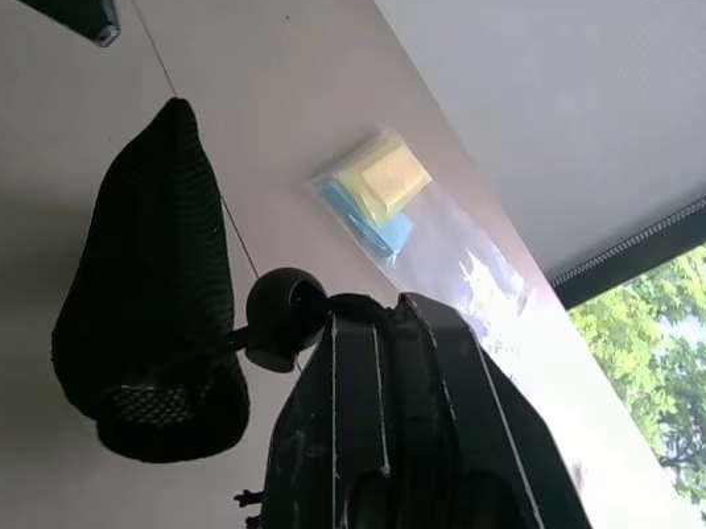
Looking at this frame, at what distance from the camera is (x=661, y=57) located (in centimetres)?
90.0

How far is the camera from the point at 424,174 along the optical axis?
1.474ft

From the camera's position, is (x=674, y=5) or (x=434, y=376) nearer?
(x=434, y=376)

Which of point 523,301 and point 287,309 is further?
point 523,301

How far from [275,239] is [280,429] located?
0.249 meters

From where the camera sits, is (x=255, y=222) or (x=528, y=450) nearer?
(x=528, y=450)

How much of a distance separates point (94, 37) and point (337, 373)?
96 mm

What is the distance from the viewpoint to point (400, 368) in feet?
0.237

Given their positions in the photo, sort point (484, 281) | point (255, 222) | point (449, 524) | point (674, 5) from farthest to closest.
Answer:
point (674, 5) → point (484, 281) → point (255, 222) → point (449, 524)

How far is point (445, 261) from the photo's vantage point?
1.343ft

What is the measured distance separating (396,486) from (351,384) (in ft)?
0.044

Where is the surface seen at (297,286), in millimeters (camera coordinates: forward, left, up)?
(107, 11, -5)

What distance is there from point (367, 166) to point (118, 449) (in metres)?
0.285

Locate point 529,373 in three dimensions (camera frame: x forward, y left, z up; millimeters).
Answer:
(428, -142, -88)

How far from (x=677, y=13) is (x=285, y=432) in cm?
102.8

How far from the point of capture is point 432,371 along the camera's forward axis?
7.0 centimetres

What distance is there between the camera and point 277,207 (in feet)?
1.059

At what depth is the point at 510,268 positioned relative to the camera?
0.483 metres

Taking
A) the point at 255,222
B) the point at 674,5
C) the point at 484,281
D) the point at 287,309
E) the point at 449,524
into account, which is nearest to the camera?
the point at 449,524

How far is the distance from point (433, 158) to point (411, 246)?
126mm

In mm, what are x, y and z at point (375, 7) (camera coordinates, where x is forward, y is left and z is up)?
(586, -25, 293)

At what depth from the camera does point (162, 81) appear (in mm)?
313

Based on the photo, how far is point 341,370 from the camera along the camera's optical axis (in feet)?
0.230
